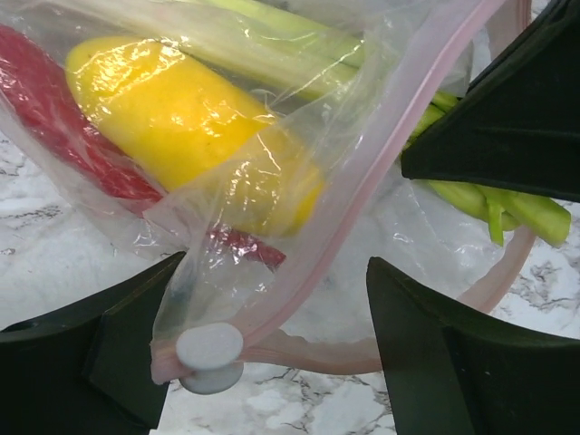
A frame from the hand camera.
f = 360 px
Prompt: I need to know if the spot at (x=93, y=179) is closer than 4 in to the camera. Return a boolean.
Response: False

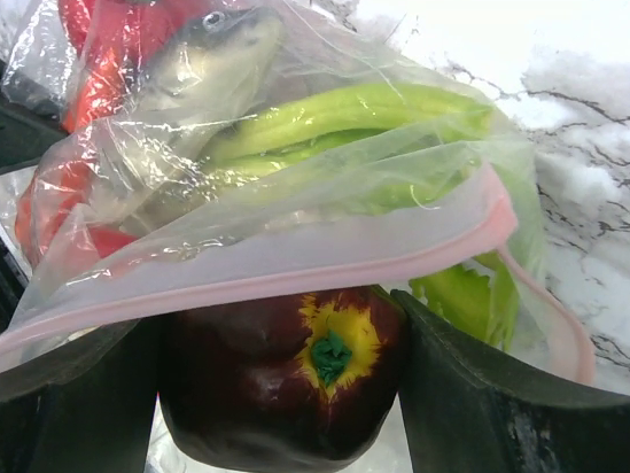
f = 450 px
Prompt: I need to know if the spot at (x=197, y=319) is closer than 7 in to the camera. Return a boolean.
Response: True

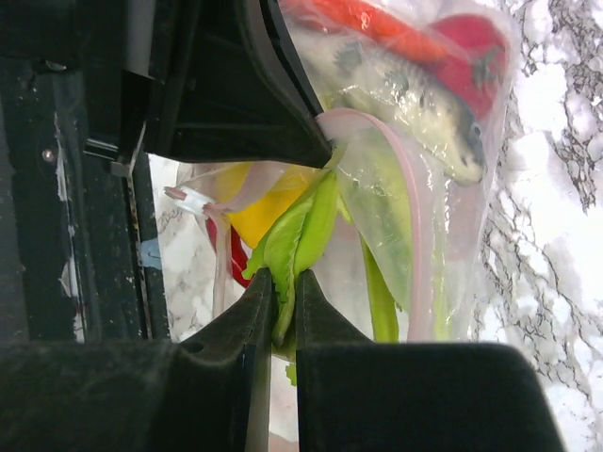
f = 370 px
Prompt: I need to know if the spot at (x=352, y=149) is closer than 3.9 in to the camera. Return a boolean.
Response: False

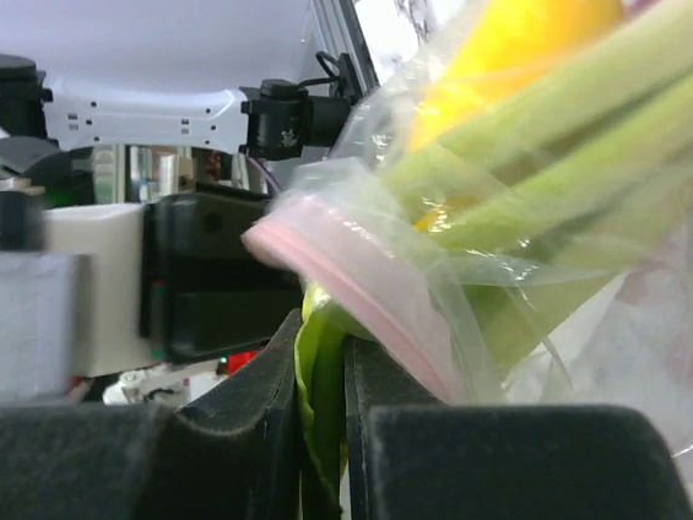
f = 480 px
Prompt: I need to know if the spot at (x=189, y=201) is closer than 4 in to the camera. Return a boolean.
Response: False

